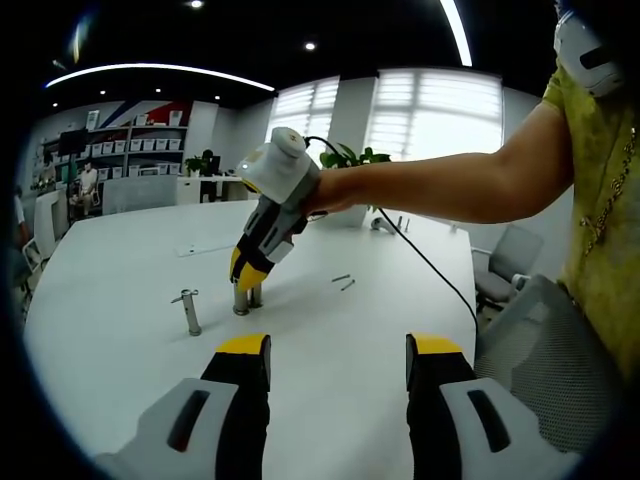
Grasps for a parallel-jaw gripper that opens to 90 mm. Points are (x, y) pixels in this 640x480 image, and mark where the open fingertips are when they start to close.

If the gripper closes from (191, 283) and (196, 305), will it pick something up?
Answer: No

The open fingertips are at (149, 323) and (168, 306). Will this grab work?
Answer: No

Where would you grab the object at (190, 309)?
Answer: [[180, 321], [196, 303]]

